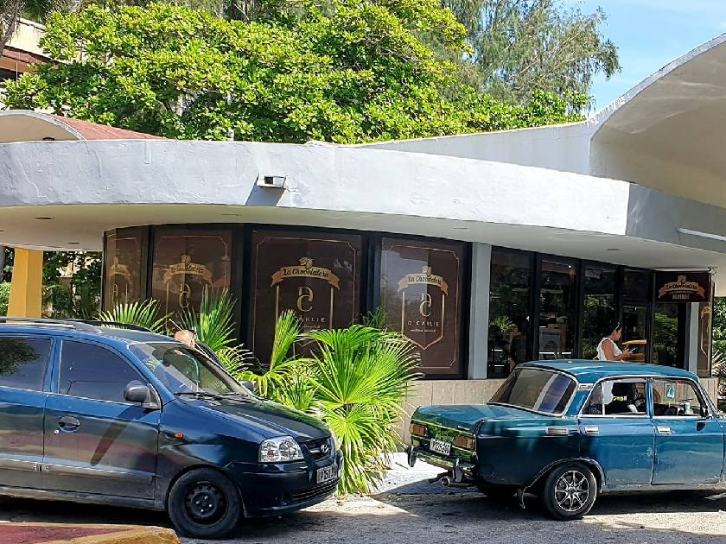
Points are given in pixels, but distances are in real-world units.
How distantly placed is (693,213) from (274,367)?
23.1ft

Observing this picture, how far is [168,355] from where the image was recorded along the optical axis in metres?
9.15

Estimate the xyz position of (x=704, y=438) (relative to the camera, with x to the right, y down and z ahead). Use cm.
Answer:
(349, 170, 1008)

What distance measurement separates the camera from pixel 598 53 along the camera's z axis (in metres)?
44.5

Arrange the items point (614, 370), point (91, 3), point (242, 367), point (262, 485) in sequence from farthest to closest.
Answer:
point (91, 3) → point (242, 367) → point (614, 370) → point (262, 485)

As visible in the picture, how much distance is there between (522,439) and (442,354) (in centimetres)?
529

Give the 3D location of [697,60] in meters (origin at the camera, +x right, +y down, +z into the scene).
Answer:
(4.65, -2.93, 13.71)

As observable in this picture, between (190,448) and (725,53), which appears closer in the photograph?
(190,448)

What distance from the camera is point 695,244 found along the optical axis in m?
14.5

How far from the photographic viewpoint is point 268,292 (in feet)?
44.1

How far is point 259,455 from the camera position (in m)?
8.19

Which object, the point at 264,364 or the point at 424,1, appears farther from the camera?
the point at 424,1

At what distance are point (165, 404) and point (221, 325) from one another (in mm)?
3133

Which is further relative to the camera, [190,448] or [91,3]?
[91,3]

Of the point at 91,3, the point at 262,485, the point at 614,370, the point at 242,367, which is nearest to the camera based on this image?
the point at 262,485

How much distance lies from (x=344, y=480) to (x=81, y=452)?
2835 mm

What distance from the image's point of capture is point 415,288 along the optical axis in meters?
14.2

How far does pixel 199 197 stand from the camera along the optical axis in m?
11.7

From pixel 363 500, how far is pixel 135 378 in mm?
3066

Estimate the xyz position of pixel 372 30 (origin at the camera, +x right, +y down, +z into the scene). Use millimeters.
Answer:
(263, -6952, 28625)

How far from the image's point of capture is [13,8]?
1129 inches

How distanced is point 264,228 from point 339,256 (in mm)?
1096

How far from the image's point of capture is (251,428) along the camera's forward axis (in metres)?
8.32
